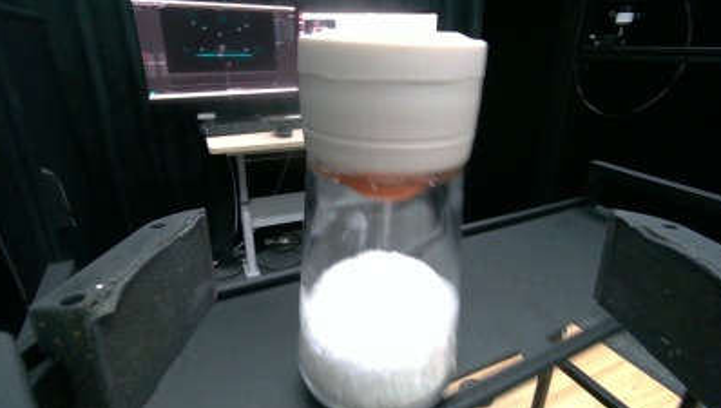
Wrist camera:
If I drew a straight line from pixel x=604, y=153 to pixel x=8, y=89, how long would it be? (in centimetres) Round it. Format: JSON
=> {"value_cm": 186}
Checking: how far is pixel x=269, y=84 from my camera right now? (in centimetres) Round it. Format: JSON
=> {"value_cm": 194}
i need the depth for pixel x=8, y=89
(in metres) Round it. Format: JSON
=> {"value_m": 1.14}
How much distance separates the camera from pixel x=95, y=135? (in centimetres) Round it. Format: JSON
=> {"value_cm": 185}
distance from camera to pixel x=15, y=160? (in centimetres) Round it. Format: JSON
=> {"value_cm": 120}
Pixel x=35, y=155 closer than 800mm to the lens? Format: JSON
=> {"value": false}
